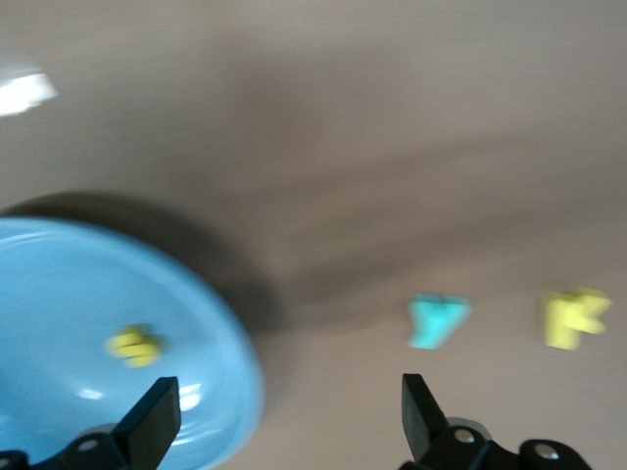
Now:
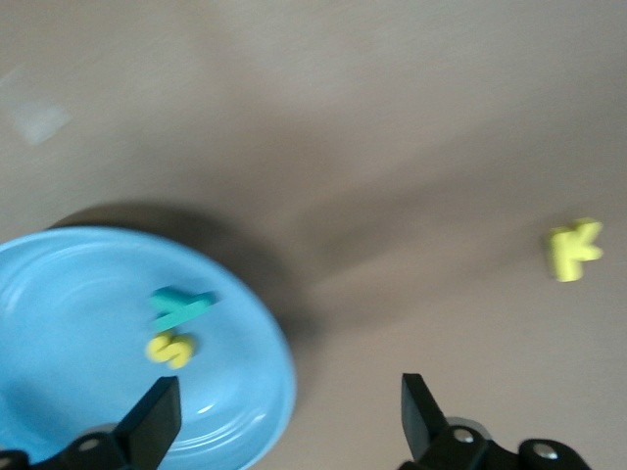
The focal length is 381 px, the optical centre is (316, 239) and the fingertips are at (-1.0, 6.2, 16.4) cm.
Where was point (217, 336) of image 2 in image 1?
[180, 338]
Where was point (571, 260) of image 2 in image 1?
[566, 328]
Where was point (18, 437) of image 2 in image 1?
out of view
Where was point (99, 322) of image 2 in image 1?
[59, 309]
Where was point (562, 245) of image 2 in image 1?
[559, 312]
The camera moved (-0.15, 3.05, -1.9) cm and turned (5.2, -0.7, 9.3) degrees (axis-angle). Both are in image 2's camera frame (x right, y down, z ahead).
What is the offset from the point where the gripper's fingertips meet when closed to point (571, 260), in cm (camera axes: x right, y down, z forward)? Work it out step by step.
Same point in image 1: (566, 328)
Lens distortion: small
Corrected for the turn = (566, 328) rotated by (-5.2, 0.7, -9.3) degrees = (592, 322)
Parallax in y = 322 - 260 = 62 px
Pixels from centre = 322 - 239 = 83 px
Depth = (focal length × move down - pixels from centre × move ahead) / parallax = (381 × 3.05 - 83 × (-1.9)) / 62 = (1162.05 - (-157.7)) / 62 = 1319.75 / 62 = 21.3 cm
Right of the camera = (x - centre x) × depth / focal length = (571 - 316) × 21.3 / 381 = 14.3 cm
Down from the camera = (y - centre y) × depth / focal length = (260 - 239) × 21.3 / 381 = 1.2 cm
From the fingertips = (right, down, depth) - fingertips = (14.3, 1.2, 21.3) - (-1.0, 6.2, 16.4) = (15.3, -5.0, 4.9) cm
Between the fingers? no
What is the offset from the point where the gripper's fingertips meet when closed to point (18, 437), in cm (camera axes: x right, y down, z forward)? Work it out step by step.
Same point in image 1: out of view, so can't triangulate
Depth ≈ 23.9 cm
Right of the camera ≈ -18.9 cm
Down from the camera ≈ 12.5 cm
From the fingertips = (right, down, depth) - fingertips = (-18.9, 12.5, 23.9) - (-1.0, 6.2, 16.4) = (-17.9, 6.3, 7.5) cm
Between the fingers? no
